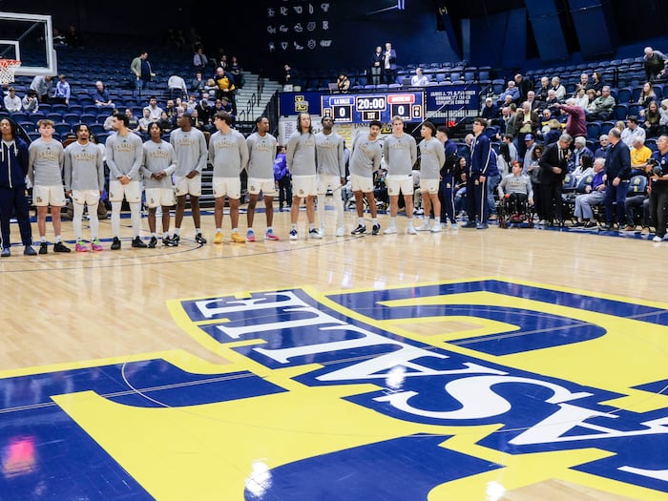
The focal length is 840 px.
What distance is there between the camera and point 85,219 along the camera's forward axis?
16.1 meters

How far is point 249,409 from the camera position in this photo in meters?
4.05

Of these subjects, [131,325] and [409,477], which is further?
[131,325]

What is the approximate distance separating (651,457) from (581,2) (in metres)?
19.1

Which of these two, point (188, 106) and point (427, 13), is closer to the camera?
point (188, 106)

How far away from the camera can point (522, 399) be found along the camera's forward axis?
406 cm

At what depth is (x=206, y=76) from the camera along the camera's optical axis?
2583 centimetres

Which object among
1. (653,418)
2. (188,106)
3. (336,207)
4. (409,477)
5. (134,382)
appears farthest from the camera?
(188,106)

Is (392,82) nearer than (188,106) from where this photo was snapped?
No

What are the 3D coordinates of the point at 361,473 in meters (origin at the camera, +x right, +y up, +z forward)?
(0.11, -0.85, 3.19)

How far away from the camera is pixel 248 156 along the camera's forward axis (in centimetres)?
1100

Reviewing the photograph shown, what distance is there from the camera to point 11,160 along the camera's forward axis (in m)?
9.67

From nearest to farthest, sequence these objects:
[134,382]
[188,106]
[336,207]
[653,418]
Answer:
[653,418] < [134,382] < [336,207] < [188,106]

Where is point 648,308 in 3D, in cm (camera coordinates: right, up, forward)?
(244, -45, 633)

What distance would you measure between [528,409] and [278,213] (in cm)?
1320

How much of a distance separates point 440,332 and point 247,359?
138 cm

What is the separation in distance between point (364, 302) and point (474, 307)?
90 centimetres

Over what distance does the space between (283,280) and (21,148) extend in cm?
394

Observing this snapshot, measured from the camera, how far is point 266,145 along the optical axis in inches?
435

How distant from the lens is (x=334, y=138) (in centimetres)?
1143

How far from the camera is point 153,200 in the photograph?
10.8m

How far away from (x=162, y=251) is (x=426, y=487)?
793cm

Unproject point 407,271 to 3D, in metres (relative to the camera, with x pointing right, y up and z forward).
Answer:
(0.75, -0.21, 8.51)
